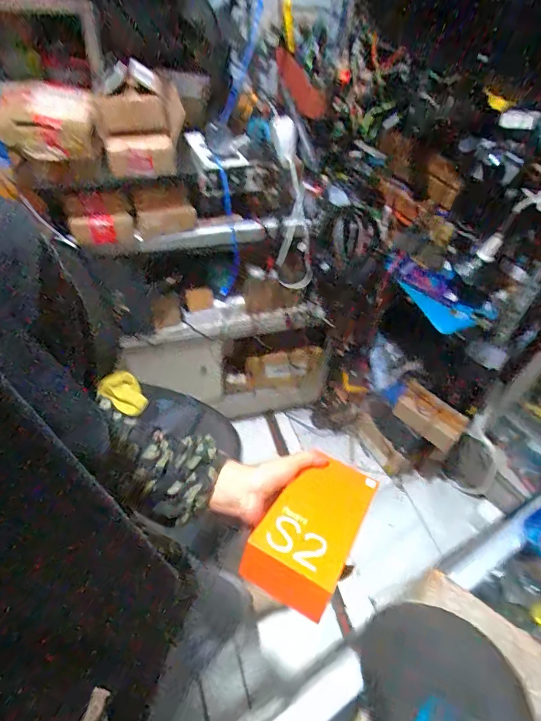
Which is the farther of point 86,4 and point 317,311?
point 317,311

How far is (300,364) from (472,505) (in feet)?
2.675

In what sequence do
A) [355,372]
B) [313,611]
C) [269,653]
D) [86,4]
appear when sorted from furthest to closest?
[355,372] → [269,653] → [86,4] → [313,611]

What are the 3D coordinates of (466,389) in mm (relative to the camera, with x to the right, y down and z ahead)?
(632, 94, 1373)

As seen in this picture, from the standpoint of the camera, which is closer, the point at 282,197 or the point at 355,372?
the point at 282,197

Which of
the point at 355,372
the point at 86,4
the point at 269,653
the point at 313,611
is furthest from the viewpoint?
the point at 355,372

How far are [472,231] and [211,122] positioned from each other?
75.9 centimetres

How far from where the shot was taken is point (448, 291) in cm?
115.2

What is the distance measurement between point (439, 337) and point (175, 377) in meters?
0.848

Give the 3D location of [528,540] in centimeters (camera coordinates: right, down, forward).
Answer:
(35.2, 24.5, 58.1)

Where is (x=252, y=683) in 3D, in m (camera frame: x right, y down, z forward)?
(-0.048, 0.857, 1.131)

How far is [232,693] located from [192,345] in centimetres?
95.2

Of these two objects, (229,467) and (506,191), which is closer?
(229,467)

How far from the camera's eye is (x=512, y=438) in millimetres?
1453

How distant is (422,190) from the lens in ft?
4.098

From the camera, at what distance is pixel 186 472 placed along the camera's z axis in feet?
1.438

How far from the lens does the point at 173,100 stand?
860 millimetres

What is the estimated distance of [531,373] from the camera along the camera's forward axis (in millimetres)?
1281

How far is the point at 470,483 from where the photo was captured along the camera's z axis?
156.4cm

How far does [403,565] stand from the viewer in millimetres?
1474

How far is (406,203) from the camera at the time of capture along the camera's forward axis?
1321mm

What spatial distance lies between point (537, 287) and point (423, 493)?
2.935 feet

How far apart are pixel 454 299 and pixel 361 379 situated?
506mm
